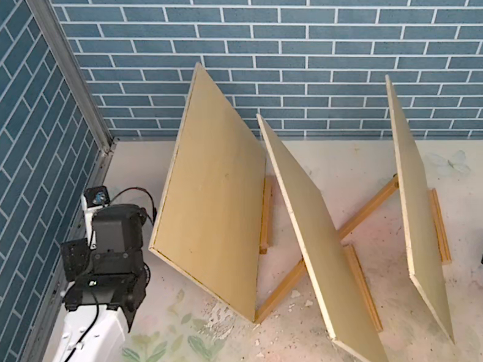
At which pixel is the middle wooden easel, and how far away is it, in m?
(264, 243), 0.966 m
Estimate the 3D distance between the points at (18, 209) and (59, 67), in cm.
36.0
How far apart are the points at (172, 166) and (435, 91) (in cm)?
71.6
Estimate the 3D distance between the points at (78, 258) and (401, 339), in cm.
60.9
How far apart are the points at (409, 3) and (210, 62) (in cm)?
47.3
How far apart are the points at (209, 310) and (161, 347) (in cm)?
11.2
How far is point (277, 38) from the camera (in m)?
1.04
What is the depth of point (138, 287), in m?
0.59
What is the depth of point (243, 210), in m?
1.00
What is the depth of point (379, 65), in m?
1.08
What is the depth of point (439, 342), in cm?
88.6
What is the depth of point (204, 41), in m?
1.03
